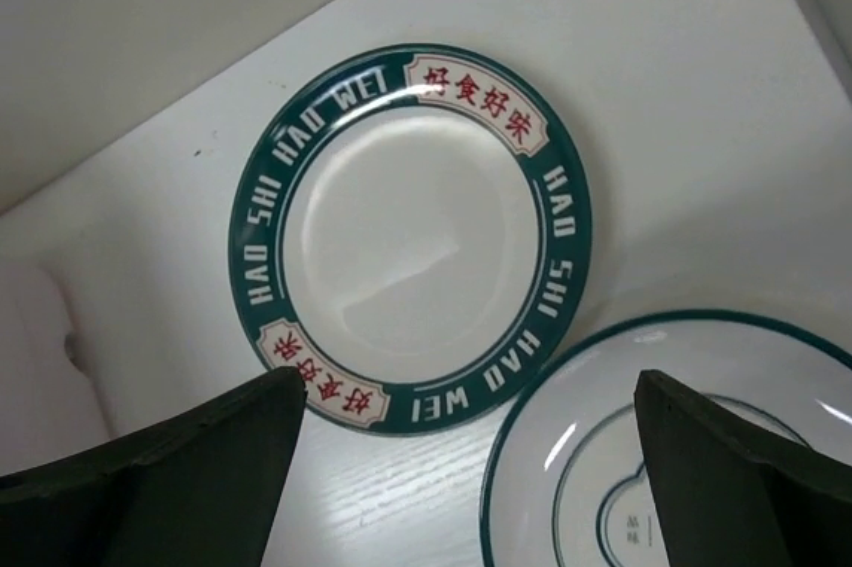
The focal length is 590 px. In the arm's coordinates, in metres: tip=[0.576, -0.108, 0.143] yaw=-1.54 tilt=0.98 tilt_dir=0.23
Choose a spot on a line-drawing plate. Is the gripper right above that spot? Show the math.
Line-drawing plate: at (596, 469)
Where the gripper would land: (549, 372)
Error right in the image ≈ 0.018 m
Error up in the image ≈ -0.042 m
Image right, in the arm's axes = (cos(yaw), sin(yaw)) = (cos(-1.54), sin(-1.54)) = (0.031, -1.000)
Image up, in the arm's axes = (-sin(yaw), cos(yaw)) = (1.000, 0.031)
Move = error right × image right + error up × image up = 0.018 × (0.031, -1.000) + (-0.042) × (1.000, 0.031) = (-0.041, -0.019) m
New position = tip + move = (0.576, -0.108) + (-0.041, -0.019) = (0.535, -0.127) m
Length of the move = √((-0.041)² + (-0.019)²) = 0.045 m
Lined up (within 0.02 m)? 0.045 ≥ 0.02, so no
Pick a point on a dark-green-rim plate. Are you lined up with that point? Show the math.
Dark-green-rim plate: at (411, 238)
Where the gripper would land: (549, 372)
Error right in the image ≈ -0.067 m
Error up in the image ≈ 0.062 m
Image right, in the arm's axes = (cos(yaw), sin(yaw)) = (cos(-1.54), sin(-1.54)) = (0.031, -1.000)
Image up, in the arm's axes = (-sin(yaw), cos(yaw)) = (1.000, 0.031)
Move = error right × image right + error up × image up = -0.067 × (0.031, -1.000) + 0.062 × (1.000, 0.031) = (0.060, 0.069) m
New position = tip + move = (0.576, -0.108) + (0.060, 0.069) = (0.636, -0.039) m
Length of the move = √(0.060² + 0.069²) = 0.091 m
Lined up (within 0.02 m)? 0.091 ≥ 0.02, so no
